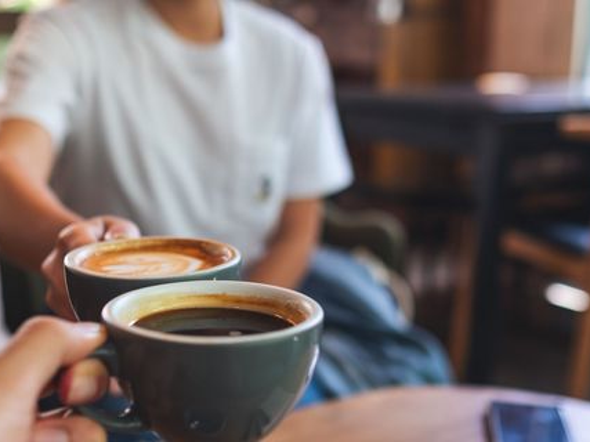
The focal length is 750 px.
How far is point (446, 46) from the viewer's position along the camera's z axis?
4.09 meters

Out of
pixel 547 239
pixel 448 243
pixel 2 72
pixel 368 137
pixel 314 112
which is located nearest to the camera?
pixel 2 72

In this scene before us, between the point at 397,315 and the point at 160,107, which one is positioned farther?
the point at 397,315

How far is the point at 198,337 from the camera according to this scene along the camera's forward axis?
1.21ft

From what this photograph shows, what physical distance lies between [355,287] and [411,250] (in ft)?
8.37

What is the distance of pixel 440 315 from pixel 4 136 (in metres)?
2.25

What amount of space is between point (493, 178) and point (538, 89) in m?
0.99

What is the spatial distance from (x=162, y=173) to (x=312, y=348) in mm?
803

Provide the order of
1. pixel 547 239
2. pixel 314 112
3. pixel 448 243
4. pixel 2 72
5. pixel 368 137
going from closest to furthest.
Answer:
pixel 2 72 < pixel 314 112 < pixel 547 239 < pixel 368 137 < pixel 448 243

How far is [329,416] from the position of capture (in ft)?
2.63

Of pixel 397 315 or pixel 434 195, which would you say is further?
pixel 434 195

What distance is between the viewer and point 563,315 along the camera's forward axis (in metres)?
2.98

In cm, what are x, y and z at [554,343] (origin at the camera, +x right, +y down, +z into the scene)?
(93, 44, 272)

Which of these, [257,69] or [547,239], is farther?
[547,239]

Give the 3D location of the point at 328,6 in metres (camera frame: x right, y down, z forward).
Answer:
(0.18, -1.18, 4.11)

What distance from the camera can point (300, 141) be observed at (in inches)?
52.7

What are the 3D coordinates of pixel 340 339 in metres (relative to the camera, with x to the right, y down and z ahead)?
(0.07, 0.19, 1.23)

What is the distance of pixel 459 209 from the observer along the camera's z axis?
210 cm

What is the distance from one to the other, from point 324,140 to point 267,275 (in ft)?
1.01

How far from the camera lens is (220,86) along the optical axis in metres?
1.20

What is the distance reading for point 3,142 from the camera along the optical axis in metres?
0.93

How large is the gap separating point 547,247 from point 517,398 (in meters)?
1.31

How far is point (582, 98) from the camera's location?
95.9 inches
